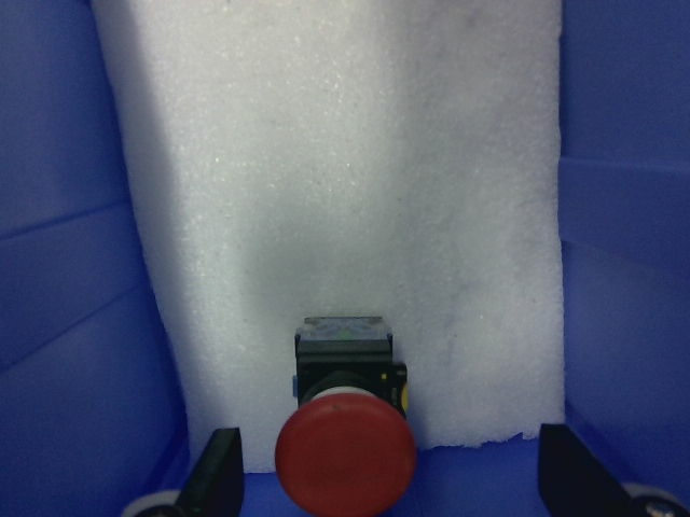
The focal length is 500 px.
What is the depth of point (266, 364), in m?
0.209
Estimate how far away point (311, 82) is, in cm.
18.7
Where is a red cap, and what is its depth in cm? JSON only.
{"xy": [346, 452], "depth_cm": 13.3}
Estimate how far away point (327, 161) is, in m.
0.193
